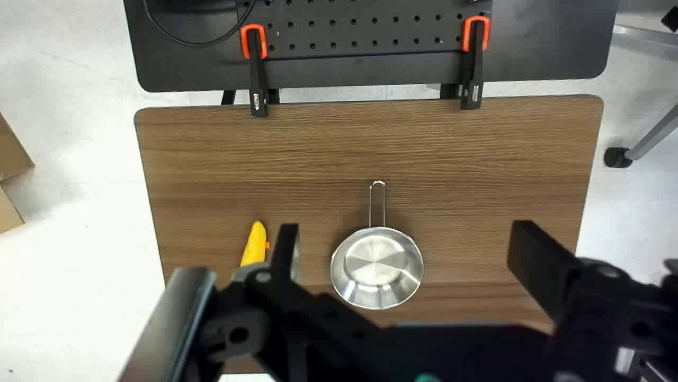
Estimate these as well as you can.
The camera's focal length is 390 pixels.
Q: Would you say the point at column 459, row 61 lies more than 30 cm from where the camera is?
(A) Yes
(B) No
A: (A) Yes
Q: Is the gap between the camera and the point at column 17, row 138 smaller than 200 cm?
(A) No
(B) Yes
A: (B) Yes
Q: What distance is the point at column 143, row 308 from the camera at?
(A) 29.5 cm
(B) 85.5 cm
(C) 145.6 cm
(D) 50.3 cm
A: (C) 145.6 cm
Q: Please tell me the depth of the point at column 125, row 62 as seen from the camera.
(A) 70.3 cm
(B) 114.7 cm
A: (B) 114.7 cm
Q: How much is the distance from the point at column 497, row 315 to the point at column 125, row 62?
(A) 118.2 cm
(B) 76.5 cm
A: (A) 118.2 cm
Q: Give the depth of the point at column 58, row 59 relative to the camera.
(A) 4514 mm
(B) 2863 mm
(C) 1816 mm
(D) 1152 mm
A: (D) 1152 mm
